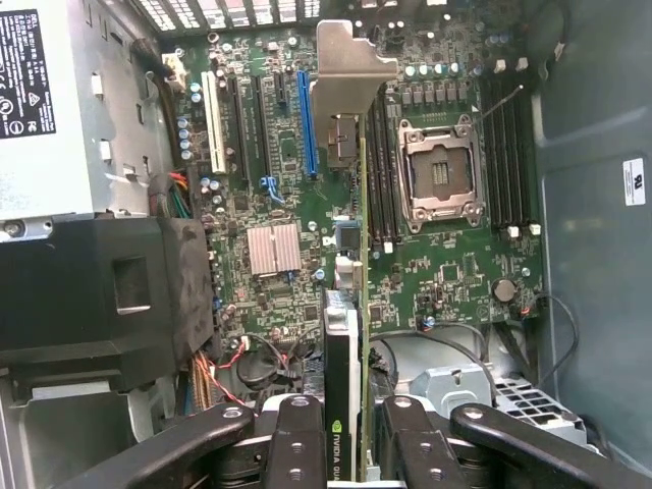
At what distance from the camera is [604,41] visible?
27.9cm

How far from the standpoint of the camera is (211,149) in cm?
34.4

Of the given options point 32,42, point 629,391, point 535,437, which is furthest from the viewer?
point 629,391

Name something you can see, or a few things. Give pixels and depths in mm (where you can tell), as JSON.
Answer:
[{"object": "gpu", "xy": [345, 325]}, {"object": "CPU socket", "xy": [441, 167], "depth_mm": 364}]

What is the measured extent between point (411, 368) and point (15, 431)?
0.30 meters

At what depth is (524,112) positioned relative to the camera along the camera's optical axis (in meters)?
0.36

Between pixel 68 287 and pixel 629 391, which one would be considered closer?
pixel 68 287

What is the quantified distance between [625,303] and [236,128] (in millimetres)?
333

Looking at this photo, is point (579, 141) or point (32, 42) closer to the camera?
point (32, 42)

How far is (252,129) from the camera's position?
0.36m

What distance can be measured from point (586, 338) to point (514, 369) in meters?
0.09

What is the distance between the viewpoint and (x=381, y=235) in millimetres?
361

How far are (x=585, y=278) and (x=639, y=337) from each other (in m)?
0.06

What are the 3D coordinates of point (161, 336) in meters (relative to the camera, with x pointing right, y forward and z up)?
(-0.100, 0.243, -0.053)

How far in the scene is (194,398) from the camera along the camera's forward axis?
297 millimetres

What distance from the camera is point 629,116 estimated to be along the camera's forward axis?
264 mm

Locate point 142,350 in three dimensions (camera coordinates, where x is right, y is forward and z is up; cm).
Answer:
(-10.7, 23.3, -5.9)

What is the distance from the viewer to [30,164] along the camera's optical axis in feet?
0.69
